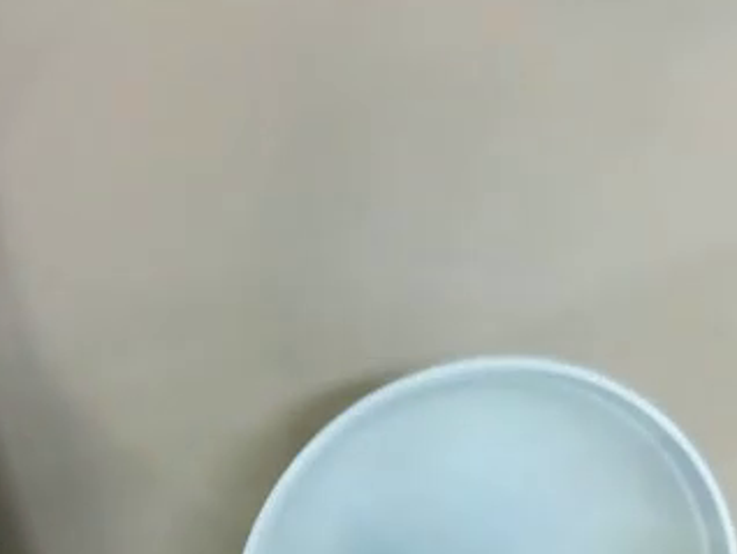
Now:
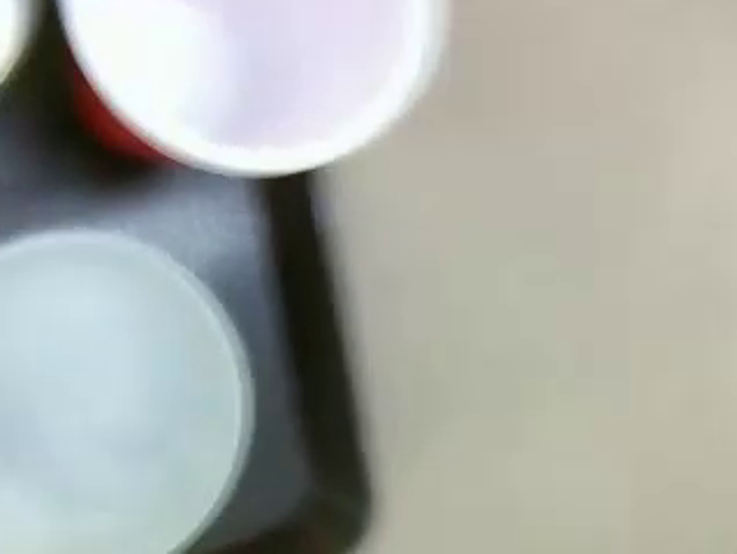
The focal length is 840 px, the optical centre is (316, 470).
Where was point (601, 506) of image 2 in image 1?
out of view
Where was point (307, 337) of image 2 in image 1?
out of view
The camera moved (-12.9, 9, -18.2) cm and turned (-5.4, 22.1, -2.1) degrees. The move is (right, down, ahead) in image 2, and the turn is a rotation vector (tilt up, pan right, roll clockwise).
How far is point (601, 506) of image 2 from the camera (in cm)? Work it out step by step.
In image 1: out of view, so can't triangulate
Estimated depth ~ 43.7 cm
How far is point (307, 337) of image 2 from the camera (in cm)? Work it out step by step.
In image 1: out of view, so can't triangulate
Estimated depth ~ 33.1 cm
